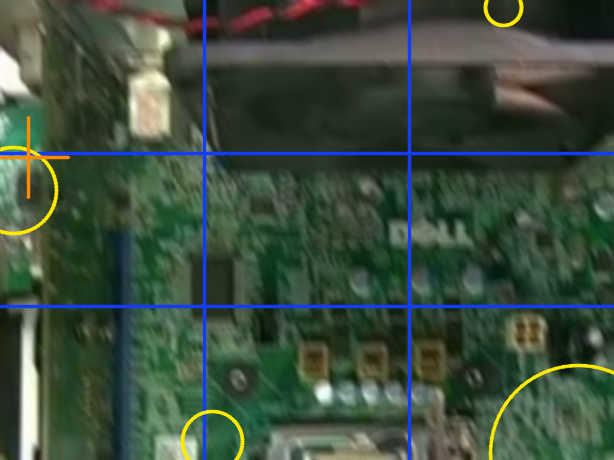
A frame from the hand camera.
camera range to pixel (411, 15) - 16.7 centimetres.
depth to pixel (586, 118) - 21.1 centimetres.
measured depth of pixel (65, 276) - 25.0 centimetres.
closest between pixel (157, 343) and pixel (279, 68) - Pixel (279, 68).
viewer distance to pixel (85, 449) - 25.8 centimetres.
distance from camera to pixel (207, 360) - 30.3 centimetres.
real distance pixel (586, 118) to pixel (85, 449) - 15.6 centimetres.
